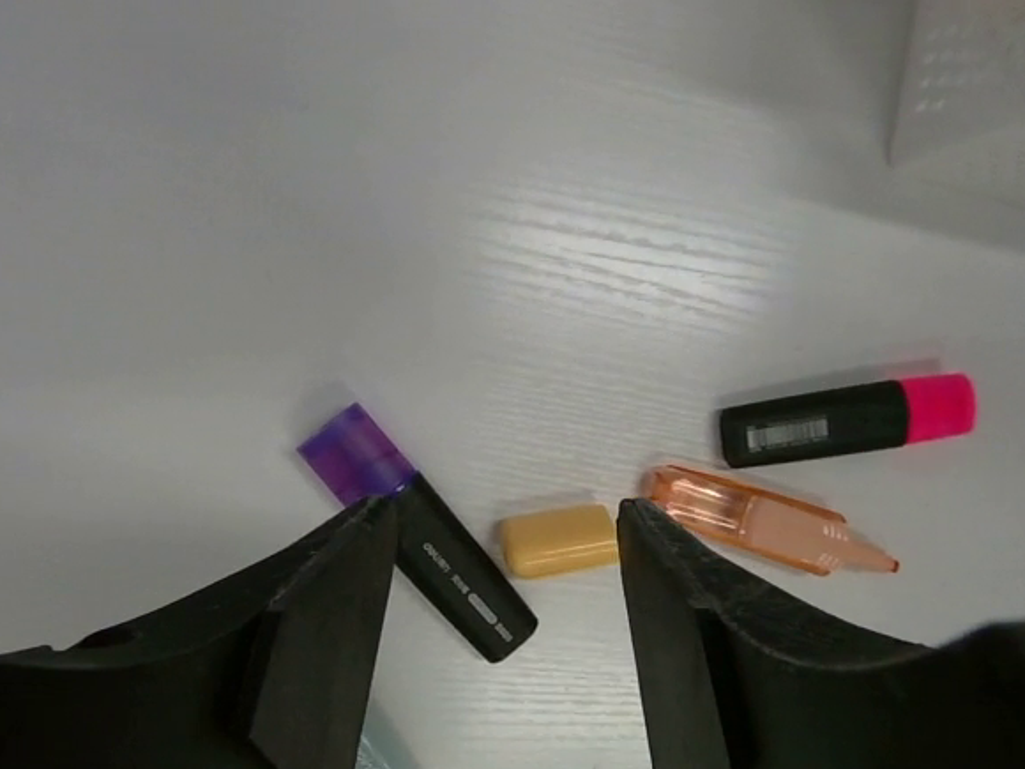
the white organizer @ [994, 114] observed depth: 23 cm.
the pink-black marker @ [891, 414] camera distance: 27 cm.
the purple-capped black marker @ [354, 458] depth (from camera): 23 cm.
